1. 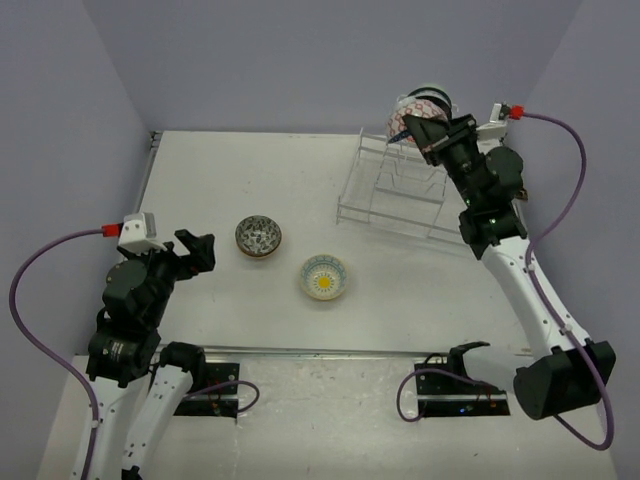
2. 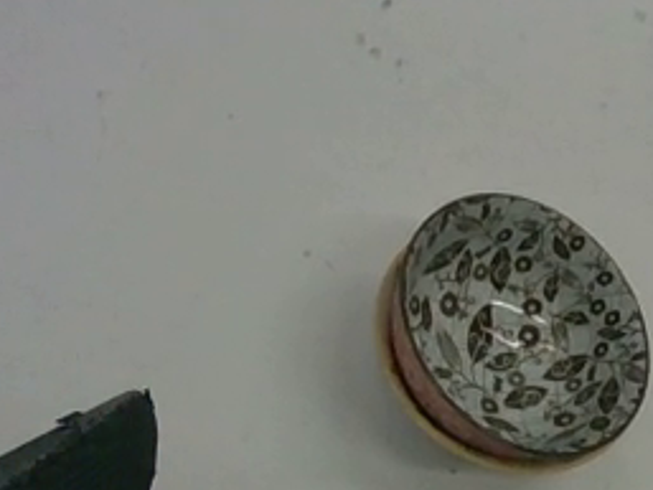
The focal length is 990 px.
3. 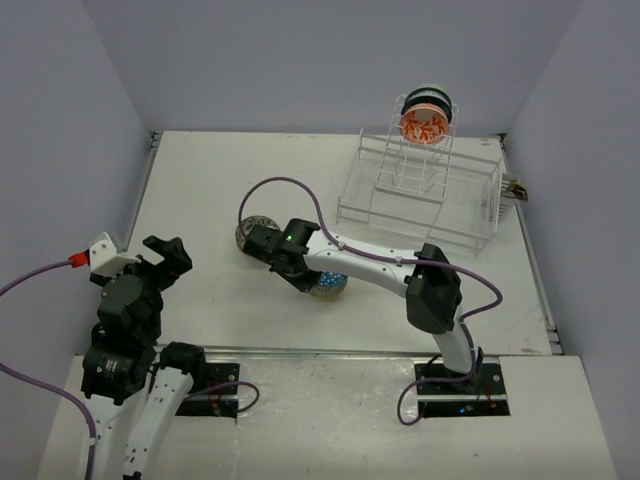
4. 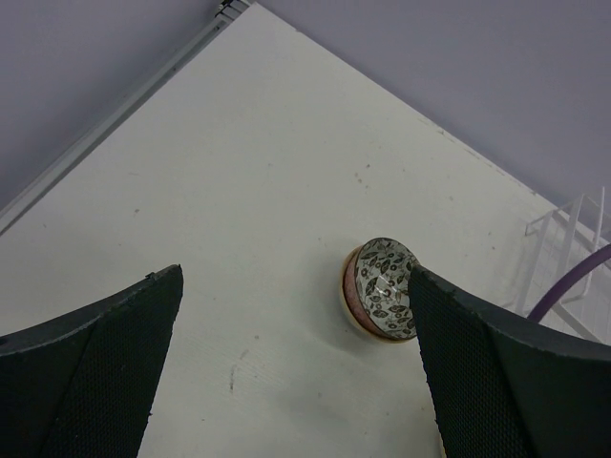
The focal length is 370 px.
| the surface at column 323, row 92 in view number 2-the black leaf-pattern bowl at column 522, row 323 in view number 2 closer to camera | The black leaf-pattern bowl at column 522, row 323 in view number 2. |
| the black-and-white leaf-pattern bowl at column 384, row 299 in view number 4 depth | 46.4 cm. |
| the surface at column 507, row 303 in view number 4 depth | 58.0 cm. |
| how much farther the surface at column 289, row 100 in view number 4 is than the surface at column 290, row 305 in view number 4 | 15.5 cm. |
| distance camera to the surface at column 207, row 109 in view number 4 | 51.7 cm. |
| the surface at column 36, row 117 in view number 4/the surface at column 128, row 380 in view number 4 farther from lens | The surface at column 36, row 117 in view number 4. |
